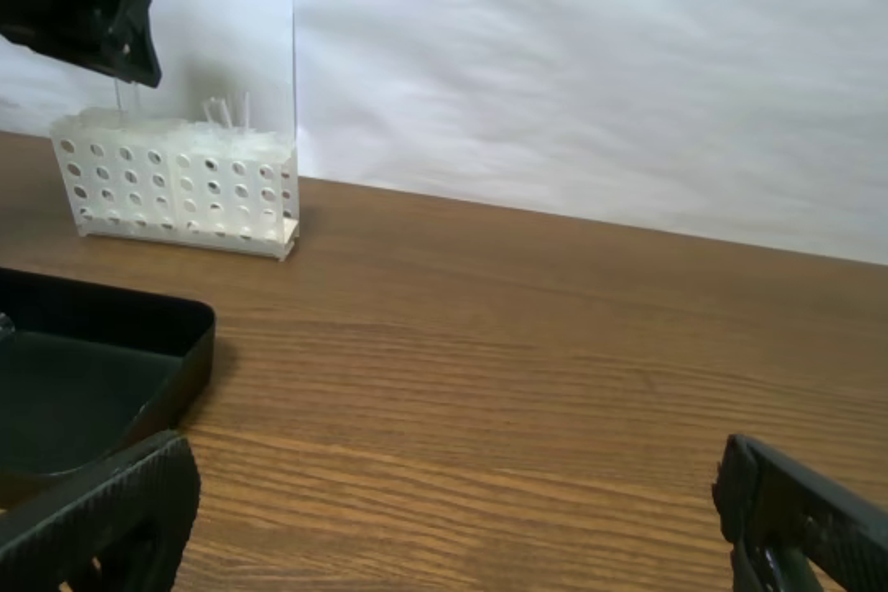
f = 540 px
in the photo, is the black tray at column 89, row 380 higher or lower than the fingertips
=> higher
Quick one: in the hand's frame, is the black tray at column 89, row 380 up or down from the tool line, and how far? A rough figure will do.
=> down: 121mm
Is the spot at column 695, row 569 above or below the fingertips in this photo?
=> below
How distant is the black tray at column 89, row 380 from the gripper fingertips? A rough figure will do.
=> 314mm
